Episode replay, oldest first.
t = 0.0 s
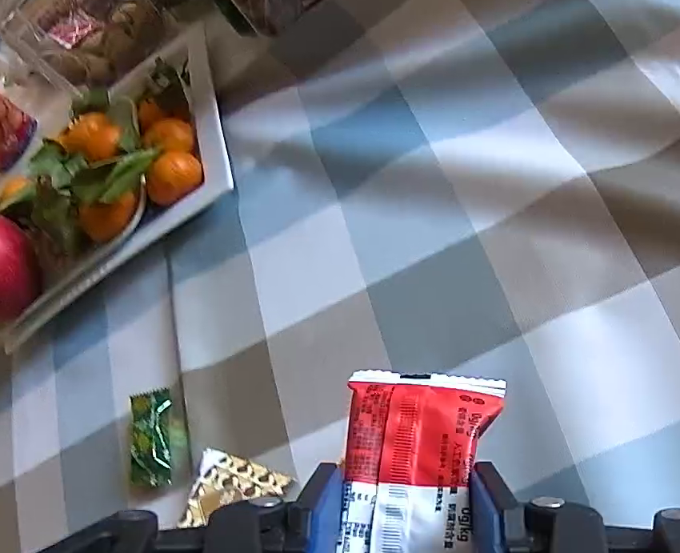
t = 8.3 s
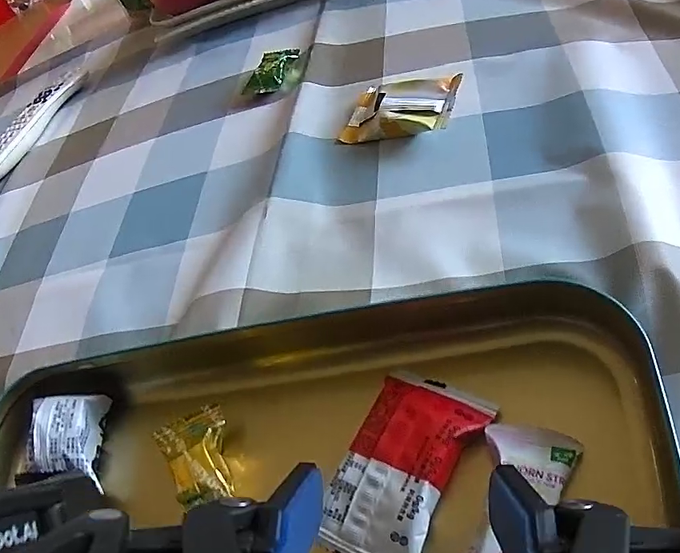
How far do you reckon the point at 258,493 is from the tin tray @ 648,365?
Estimated: 15.6 centimeters.

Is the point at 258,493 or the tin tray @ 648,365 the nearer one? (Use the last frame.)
That's the tin tray @ 648,365.

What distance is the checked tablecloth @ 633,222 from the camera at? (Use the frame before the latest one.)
Roughly 25.5 centimeters from the viewpoint.

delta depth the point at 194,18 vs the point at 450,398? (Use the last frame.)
Just about 32.8 centimeters.

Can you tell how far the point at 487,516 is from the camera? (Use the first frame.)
10.2 centimeters or so.

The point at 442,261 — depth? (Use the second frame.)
I'd estimate 28.6 centimeters.

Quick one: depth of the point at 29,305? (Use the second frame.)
The depth is 38.1 centimeters.

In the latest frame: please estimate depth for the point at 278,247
The camera is 31.0 centimeters from the point at 278,247.

